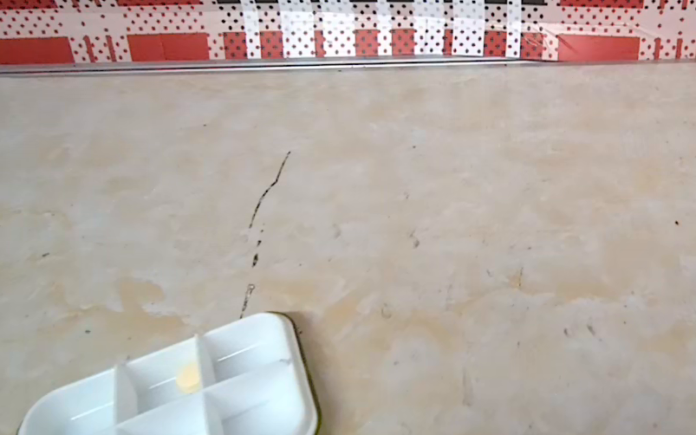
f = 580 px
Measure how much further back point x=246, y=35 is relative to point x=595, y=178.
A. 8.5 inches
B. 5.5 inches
A
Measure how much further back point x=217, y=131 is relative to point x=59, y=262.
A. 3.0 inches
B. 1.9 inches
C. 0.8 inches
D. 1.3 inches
A
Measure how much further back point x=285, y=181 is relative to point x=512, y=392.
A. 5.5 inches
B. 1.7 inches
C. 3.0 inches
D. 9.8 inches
A
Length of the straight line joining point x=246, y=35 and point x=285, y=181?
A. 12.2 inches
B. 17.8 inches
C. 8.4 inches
C
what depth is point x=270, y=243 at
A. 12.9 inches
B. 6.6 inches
A
